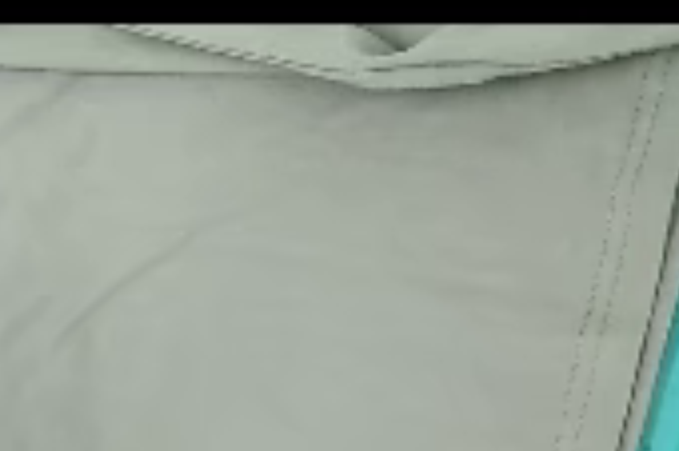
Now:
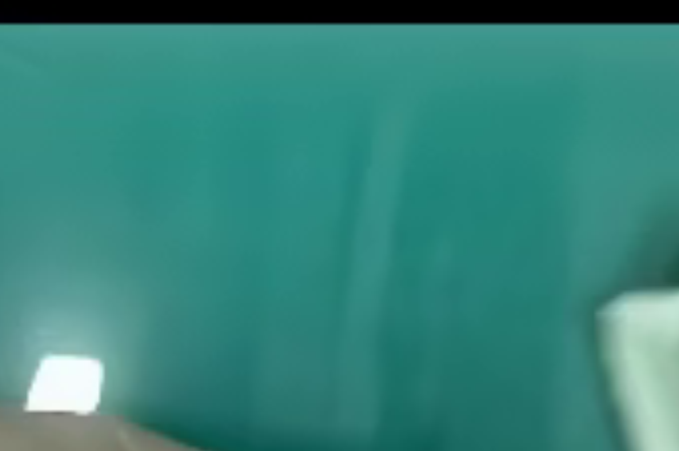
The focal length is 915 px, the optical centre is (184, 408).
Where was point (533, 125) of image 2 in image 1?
out of view
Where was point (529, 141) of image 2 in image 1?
out of view
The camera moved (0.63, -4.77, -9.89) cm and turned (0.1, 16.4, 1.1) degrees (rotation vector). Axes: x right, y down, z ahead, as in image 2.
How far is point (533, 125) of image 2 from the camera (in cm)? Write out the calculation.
In image 1: out of view, so can't triangulate
Depth by eye: about 43.5 cm
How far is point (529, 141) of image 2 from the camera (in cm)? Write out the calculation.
In image 1: out of view, so can't triangulate
Depth by eye: about 43.4 cm
